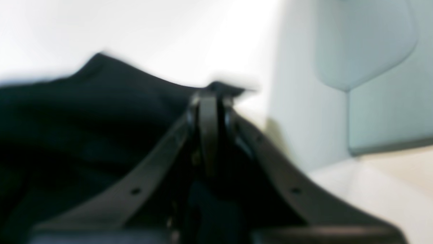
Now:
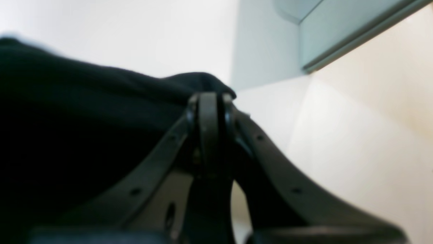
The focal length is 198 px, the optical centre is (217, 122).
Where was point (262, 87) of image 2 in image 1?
hidden
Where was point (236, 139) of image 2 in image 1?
on the gripper
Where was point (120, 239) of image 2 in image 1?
on the gripper
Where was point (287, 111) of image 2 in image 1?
hidden
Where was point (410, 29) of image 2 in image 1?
out of view
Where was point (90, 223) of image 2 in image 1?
on the gripper
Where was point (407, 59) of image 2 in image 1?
out of view
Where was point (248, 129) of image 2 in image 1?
on the gripper
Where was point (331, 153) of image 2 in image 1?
out of view
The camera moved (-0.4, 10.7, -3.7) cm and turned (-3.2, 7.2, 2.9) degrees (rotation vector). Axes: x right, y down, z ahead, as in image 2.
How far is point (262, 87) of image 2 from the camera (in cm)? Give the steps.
In image 1: hidden, so can't triangulate
Estimated depth ≈ 29.1 cm
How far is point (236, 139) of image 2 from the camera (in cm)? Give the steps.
In image 1: it moves with the camera, so can't triangulate
Estimated depth ≈ 8.9 cm
